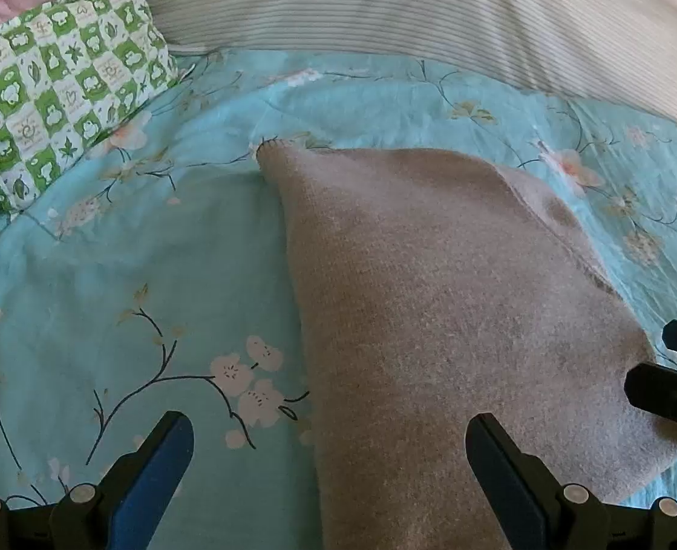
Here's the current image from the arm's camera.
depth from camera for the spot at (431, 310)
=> approximately 177mm
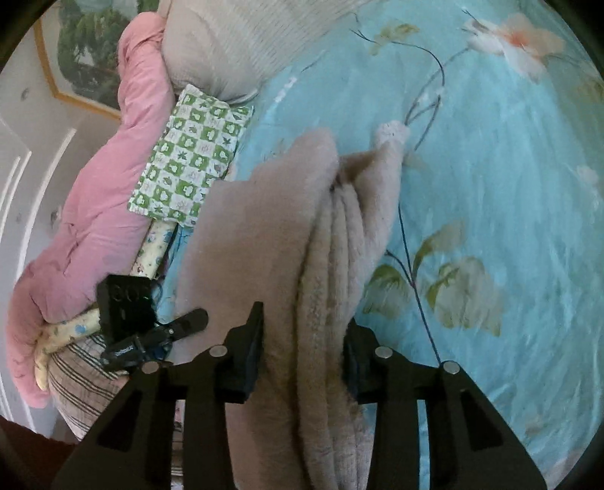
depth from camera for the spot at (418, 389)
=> approximately 64mm
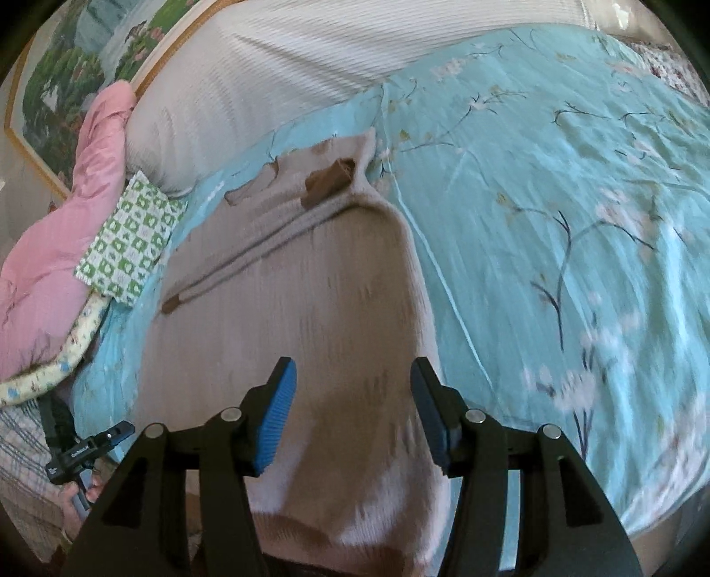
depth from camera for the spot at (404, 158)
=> approximately 278mm
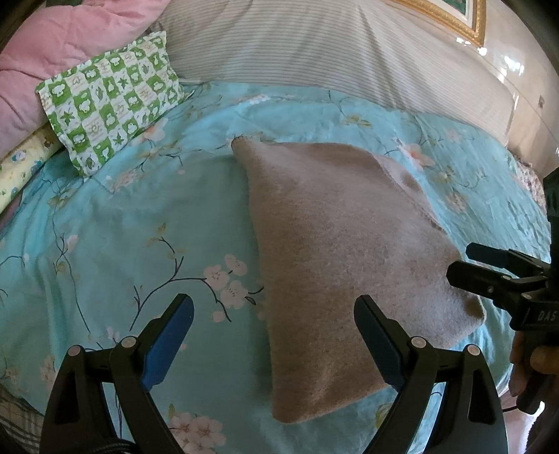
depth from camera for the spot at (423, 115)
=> approximately 534mm
